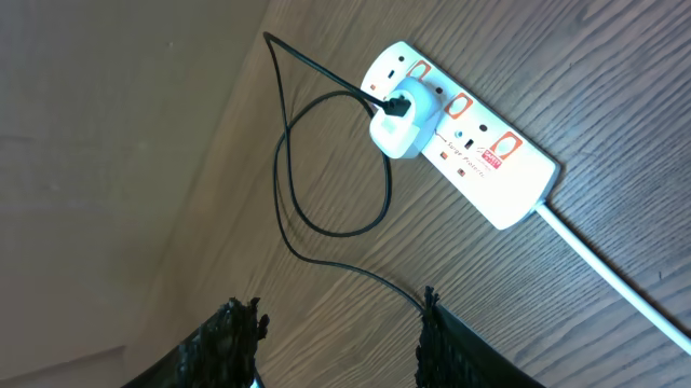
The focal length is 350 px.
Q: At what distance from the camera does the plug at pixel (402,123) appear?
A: 31 centimeters
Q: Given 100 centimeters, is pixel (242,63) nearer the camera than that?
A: yes
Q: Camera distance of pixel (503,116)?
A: 30 centimeters
